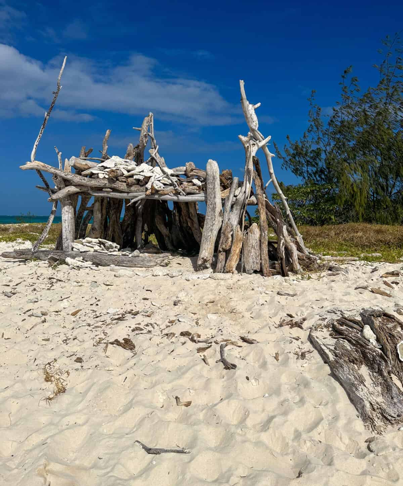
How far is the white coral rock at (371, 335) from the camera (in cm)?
476.6
